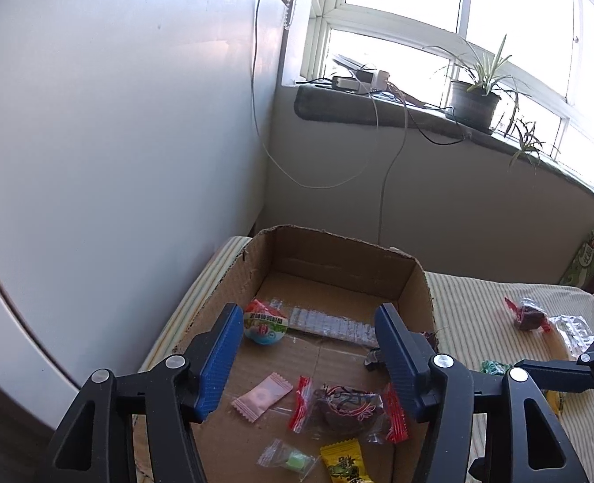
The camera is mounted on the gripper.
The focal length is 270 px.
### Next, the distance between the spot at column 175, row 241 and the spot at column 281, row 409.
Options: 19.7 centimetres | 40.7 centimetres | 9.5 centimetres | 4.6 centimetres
19.7 centimetres

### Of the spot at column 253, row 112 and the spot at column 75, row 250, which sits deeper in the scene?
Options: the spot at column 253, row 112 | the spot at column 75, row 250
the spot at column 253, row 112

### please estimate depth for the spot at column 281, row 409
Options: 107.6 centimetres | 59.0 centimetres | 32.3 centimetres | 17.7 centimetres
17.7 centimetres

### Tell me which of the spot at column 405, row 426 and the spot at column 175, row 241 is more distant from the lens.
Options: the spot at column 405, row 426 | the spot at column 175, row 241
the spot at column 175, row 241

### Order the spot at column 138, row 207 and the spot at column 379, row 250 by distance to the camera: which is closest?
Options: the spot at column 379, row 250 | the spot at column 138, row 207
the spot at column 138, row 207

